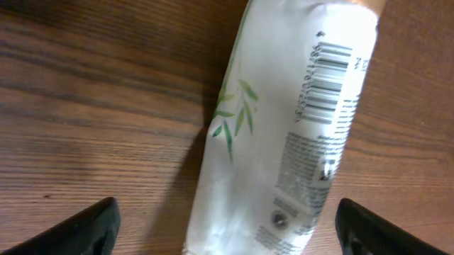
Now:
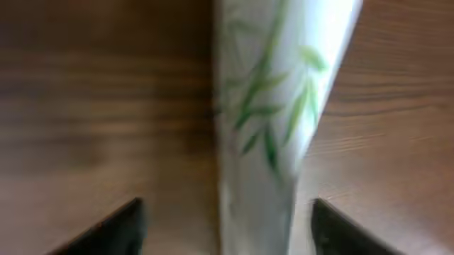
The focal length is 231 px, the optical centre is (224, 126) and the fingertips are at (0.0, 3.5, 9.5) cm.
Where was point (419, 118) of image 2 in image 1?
[423, 168]
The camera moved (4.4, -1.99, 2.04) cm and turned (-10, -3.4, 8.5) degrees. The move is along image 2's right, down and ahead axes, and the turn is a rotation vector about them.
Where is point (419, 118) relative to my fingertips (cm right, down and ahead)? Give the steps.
Same point in image 1: (423, 168)
Lens distortion: small
Corrected for the turn = (423, 168) rotated by (10, 3.4, -8.5) degrees = (448, 96)
Shift in x = 448 − 419 = 29 px
Pixels from centre = 448 − 224 = 224 px
Depth = (focal length × move right − pixels from centre × move ahead) / shift = (231 × 4.4 − 224 × 2.04) / 29 = (1016.4 − 456.96) / 29 = 559.44 / 29 = 19.3 cm
Right of the camera ≈ 16.5 cm
Down from the camera ≈ -0.7 cm
Offset = (right, down, depth) − fingertips = (16.5, -0.7, 19.3) − (0.0, 3.5, 9.5) = (16.5, -4.2, 9.8) cm
Between the fingers? no
